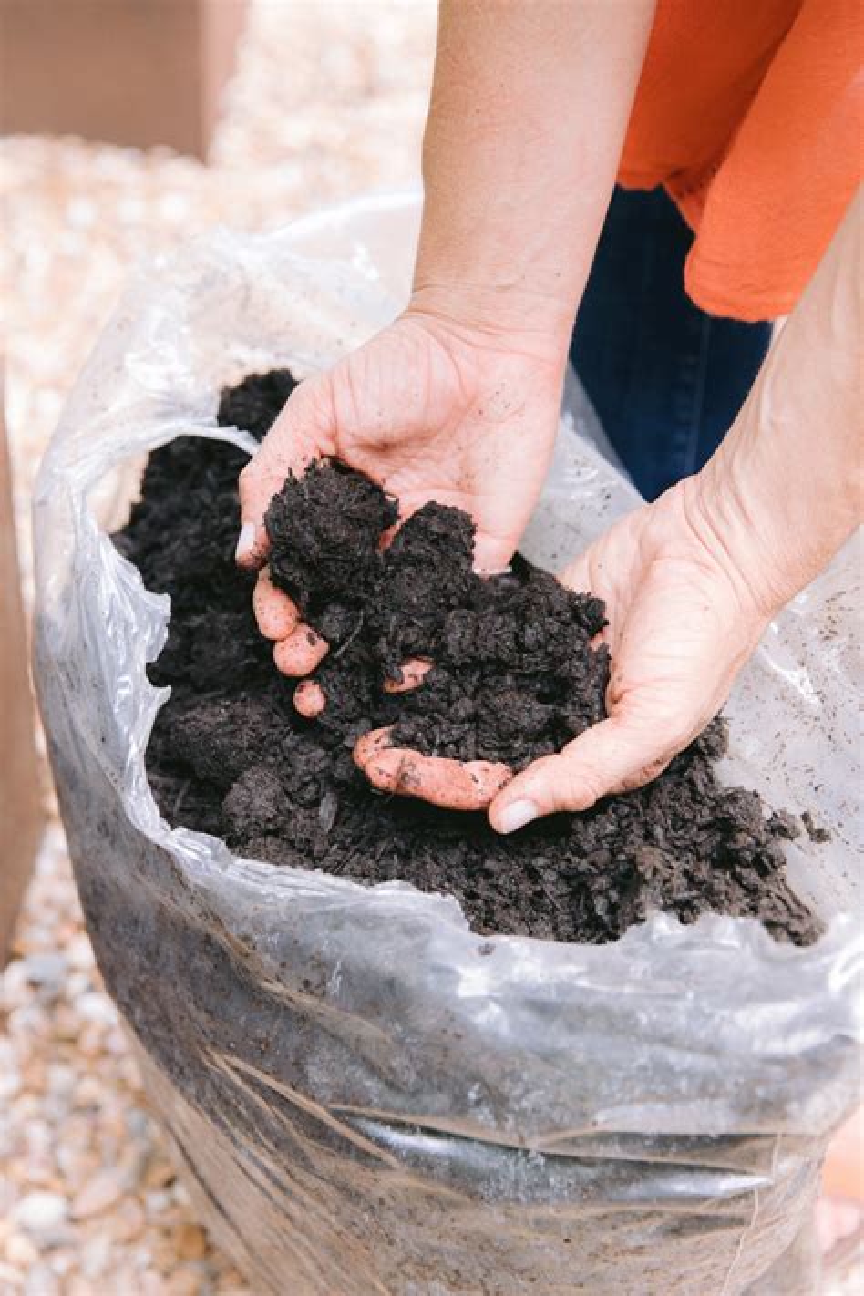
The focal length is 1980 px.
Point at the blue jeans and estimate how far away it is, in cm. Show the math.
Position in the image: (658, 347)
Opposite edges: (629, 190), (680, 474)
Size in pixels = √((680 - 629)² + (474 - 190)²) = 289 px
Real size ≈ 19.0 cm
Distance from the camera = focal length × real size / size in pixels = 1980 × 19.0 / 289 = 130.2 cm
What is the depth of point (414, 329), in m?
1.079
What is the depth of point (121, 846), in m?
1.011
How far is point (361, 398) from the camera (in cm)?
105.9
